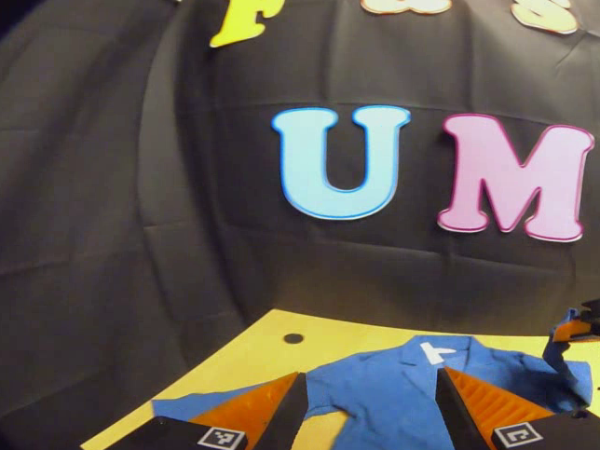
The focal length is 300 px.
Query: Given the spot at pixel (383, 300) and the spot at pixel (206, 377), return the one farther from the camera.
Result: The spot at pixel (383, 300)
Query: Does the spot at pixel (342, 292) lie farther from the camera than the spot at pixel (213, 332)? Reply YES or NO.
Result: NO
Query: Which object, the spot at pixel (176, 342) or the spot at pixel (346, 238), has more distance to the camera?
Result: The spot at pixel (176, 342)
Query: Please tell me the depth of the spot at pixel (263, 190) as seen from the camera. Roughly is fine.
Result: 83 cm
Query: Q: distance between the spot at pixel (213, 332) and the spot at pixel (383, 300)? Roughly is fine.
Result: 63 cm
Query: Next, the distance between the spot at pixel (176, 342) and the spot at pixel (342, 292). Roughly is fine.
Result: 62 cm
Query: Checking: how far is the spot at pixel (263, 190) from the spot at pixel (346, 238)? Roughly is fine.
Result: 28 cm
